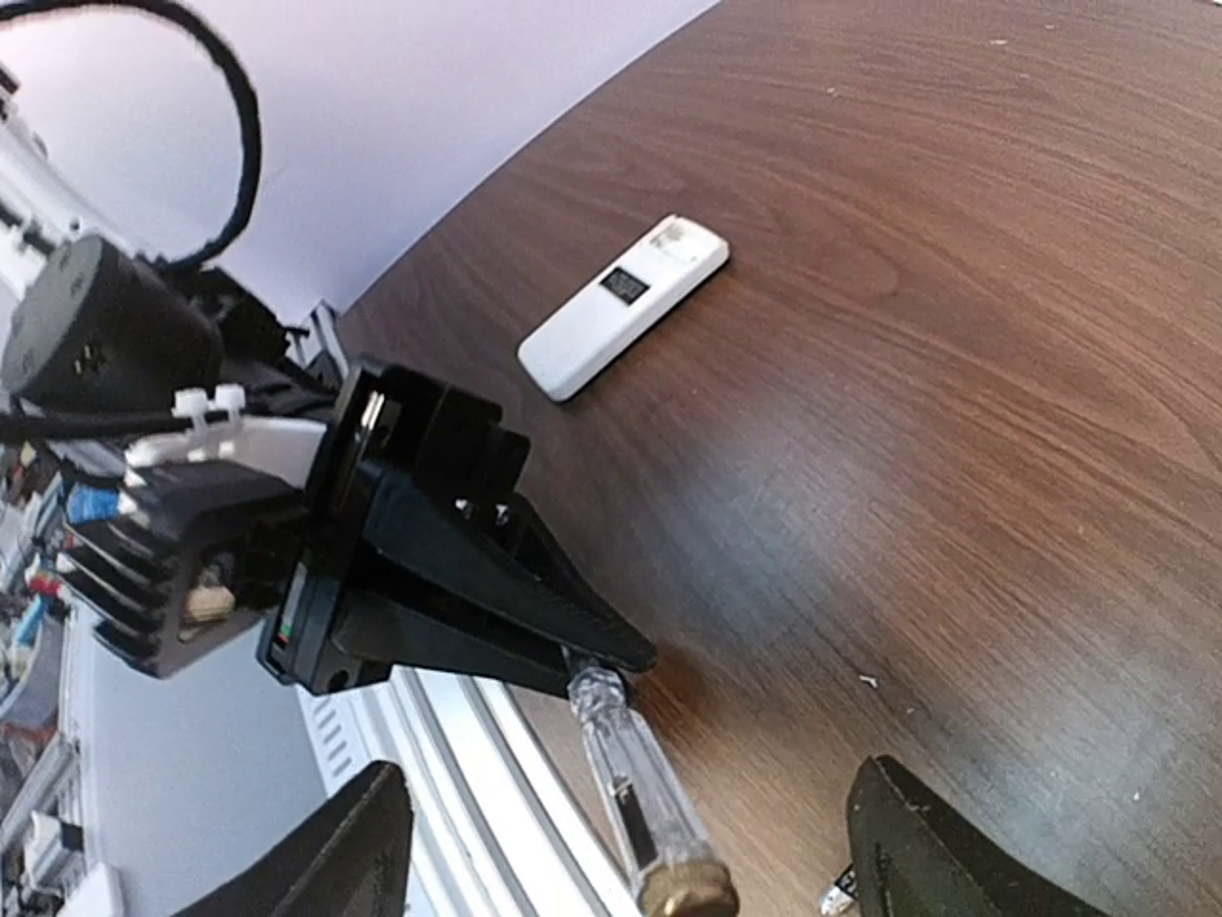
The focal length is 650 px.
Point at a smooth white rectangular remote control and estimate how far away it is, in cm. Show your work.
Pixel: (617, 306)
Edge pixels: (535, 379), (706, 229)
Size in the image = √((706 − 535)² + (379 − 229)²) = 227 px
True size ≈ 13.1 cm
Depth = focal length × true size / size in the image = 650 × 13.1 / 227 = 37.5 cm
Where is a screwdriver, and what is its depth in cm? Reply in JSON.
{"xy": [680, 879], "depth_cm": 7.4}
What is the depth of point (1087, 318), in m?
0.23
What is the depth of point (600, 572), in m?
0.29
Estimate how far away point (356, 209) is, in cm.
58.2
